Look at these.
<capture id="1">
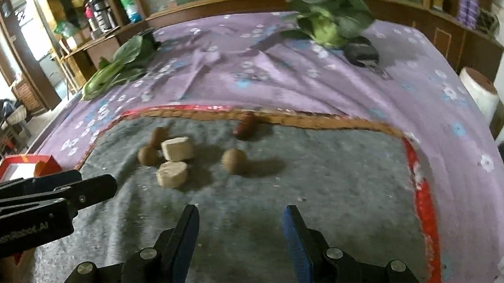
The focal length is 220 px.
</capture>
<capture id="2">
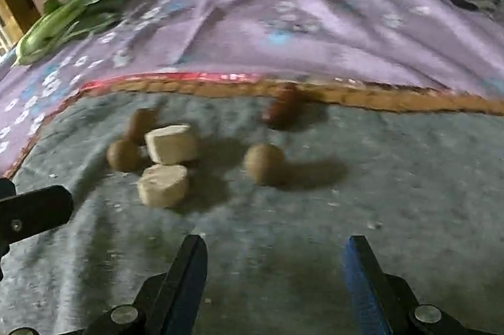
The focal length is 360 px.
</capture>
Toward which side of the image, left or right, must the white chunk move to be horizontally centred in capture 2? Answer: right
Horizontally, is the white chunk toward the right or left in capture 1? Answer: left
